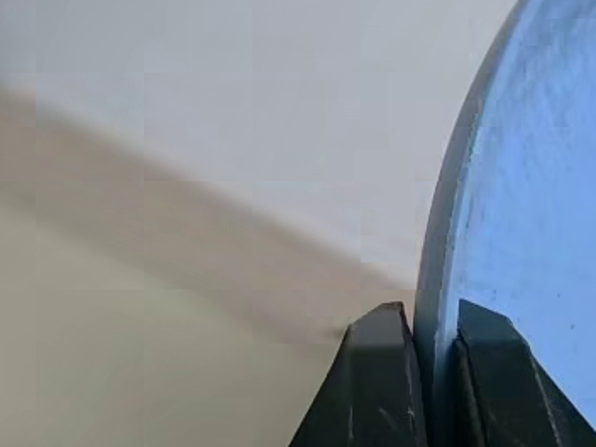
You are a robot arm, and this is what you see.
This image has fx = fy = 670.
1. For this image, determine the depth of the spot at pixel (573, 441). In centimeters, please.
6.4
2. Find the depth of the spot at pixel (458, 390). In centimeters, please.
7.5
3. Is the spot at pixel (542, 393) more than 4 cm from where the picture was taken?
Yep.
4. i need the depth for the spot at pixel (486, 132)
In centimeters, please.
8.7
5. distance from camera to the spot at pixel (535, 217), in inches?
4.6
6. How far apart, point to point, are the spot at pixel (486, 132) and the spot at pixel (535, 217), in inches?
1.4
